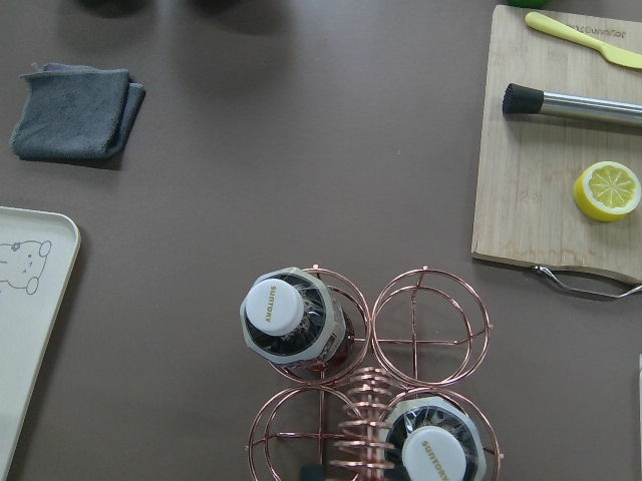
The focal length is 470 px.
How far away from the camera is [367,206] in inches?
20.12

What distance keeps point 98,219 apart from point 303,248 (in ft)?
0.754

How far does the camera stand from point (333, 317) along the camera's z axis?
1.012ft

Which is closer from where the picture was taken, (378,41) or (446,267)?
(446,267)

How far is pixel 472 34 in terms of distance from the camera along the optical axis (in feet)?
1.910

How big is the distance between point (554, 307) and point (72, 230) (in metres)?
0.512

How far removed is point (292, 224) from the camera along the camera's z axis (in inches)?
19.96

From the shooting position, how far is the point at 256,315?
27.9 cm

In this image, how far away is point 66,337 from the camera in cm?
47.4

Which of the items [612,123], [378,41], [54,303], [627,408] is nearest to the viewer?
[627,408]

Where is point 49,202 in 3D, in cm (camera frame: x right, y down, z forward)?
(-30.6, -4.5, 52.4)

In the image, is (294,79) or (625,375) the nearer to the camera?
(625,375)

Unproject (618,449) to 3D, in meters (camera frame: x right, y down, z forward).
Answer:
(0.271, 0.189, 0.424)

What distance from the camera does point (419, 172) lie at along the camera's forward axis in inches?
20.57

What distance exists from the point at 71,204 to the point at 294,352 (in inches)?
14.33

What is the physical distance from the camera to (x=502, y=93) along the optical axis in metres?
0.540

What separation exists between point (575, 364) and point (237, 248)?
357 mm

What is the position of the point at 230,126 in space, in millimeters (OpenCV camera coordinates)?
(-108, -137, 550)

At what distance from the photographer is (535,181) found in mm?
497

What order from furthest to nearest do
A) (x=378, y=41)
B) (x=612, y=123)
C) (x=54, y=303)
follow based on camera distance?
1. (x=378, y=41)
2. (x=612, y=123)
3. (x=54, y=303)

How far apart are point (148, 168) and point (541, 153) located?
1.437ft

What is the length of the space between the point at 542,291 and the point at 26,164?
0.588m

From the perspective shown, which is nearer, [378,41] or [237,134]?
[237,134]
